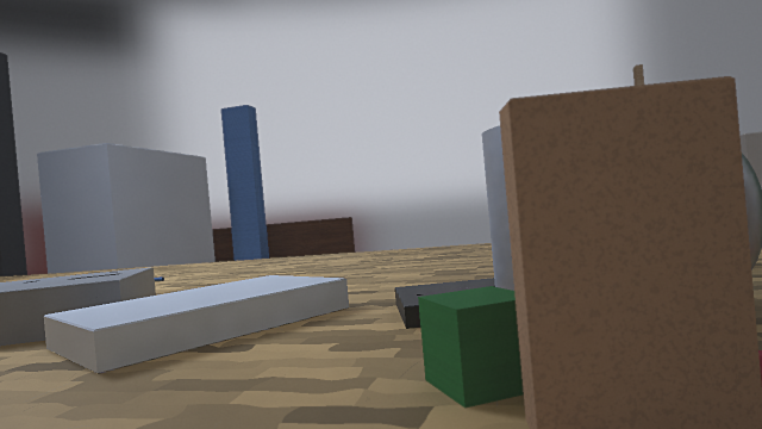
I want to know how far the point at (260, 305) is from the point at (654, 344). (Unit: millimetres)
216
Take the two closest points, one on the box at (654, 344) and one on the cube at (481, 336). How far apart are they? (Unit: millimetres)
18
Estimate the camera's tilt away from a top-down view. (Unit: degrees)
90
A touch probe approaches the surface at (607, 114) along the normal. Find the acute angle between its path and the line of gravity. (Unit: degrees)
90
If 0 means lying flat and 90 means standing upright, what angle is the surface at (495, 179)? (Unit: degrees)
90
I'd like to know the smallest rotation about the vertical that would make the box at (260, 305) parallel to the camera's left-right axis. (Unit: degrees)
46
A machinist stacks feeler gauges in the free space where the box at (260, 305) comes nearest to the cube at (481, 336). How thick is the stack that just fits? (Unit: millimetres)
135
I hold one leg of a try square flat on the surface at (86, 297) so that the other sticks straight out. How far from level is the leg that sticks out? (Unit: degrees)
0
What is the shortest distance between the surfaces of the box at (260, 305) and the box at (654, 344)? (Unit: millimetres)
183
